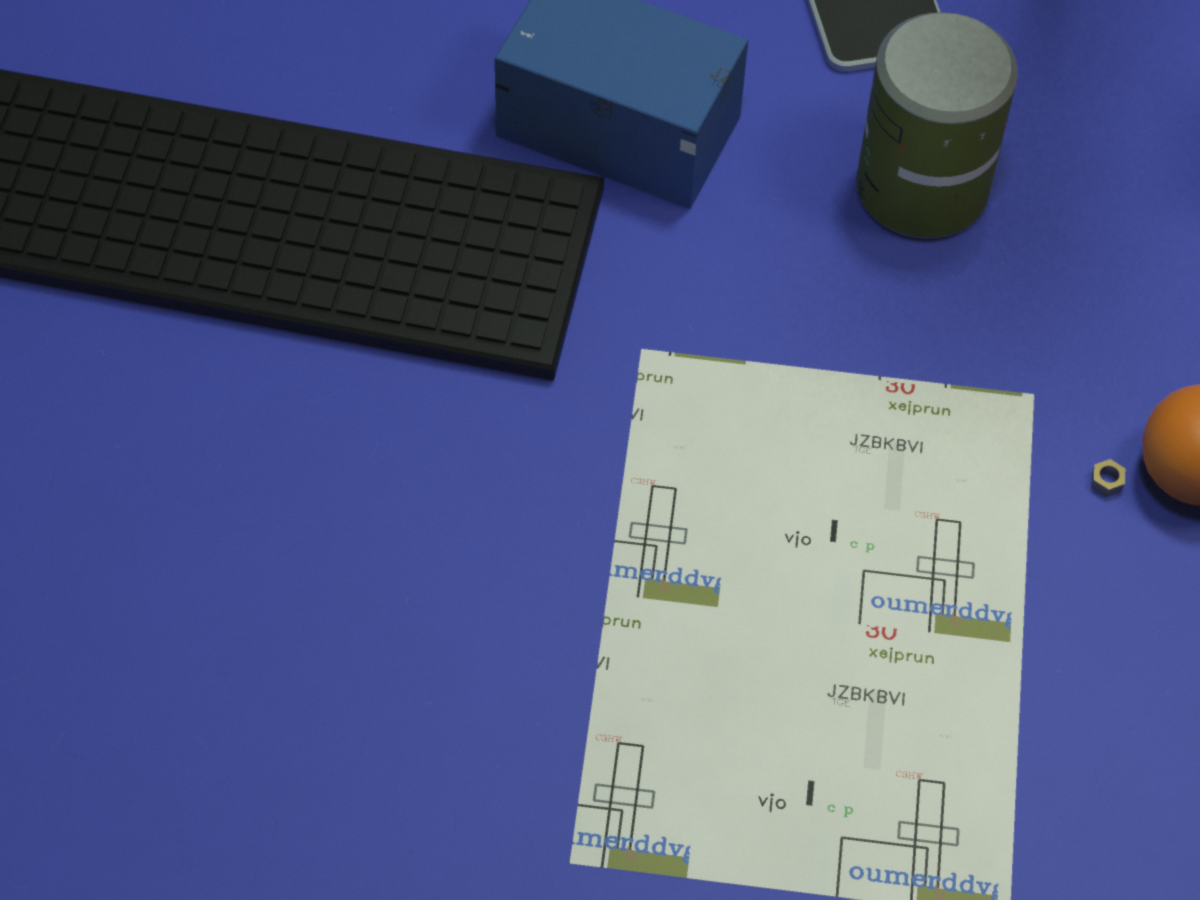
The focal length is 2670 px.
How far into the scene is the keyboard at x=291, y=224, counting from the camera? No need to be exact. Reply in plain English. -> The camera is 1.4 m from the keyboard at x=291, y=224.
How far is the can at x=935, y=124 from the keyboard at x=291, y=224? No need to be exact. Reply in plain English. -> About 0.3 m.
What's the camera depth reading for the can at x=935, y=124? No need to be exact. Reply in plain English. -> Looks like 1.4 m.
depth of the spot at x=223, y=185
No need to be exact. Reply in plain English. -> It's 1.5 m away.
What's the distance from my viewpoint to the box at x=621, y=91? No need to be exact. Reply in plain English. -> About 1.4 m from the camera.
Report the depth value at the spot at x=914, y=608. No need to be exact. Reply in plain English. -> Its depth is about 1.3 m.
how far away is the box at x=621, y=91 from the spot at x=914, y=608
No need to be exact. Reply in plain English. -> It comes to 0.3 m.
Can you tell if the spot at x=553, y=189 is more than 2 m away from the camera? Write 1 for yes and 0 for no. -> 0
